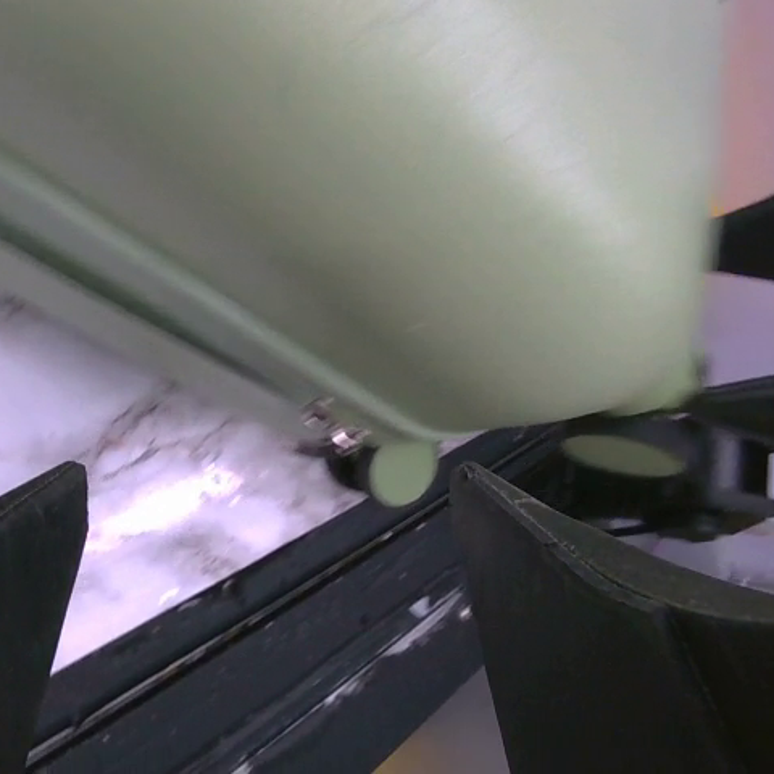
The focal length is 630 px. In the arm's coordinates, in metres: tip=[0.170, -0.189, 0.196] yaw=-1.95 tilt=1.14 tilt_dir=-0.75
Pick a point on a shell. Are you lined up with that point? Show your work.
Shell: pixel (341, 194)
Spot straight below the gripper: (43, 478)
Gap right in the picture ~ 0.008 m
Gap up in the picture ~ 0.066 m
Picture right, in the arm's axes = (cos(yaw), sin(yaw)) = (cos(-1.95), sin(-1.95)) = (-0.370, -0.929)
Picture up, in the arm's axes = (-sin(yaw), cos(yaw)) = (0.929, -0.370)
Move = gap right * picture right + gap up * picture up = 0.008 * (-0.370, -0.929) + 0.066 * (0.929, -0.370) = (0.058, -0.032) m
Goal = tip + move = (0.170, -0.189) + (0.058, -0.032) = (0.228, -0.221) m
Length of the move = sqrt(0.058**2 + (-0.032)**2) = 0.066 m
Lined up (within 0.02 m)? 0.066 >= 0.02, so no
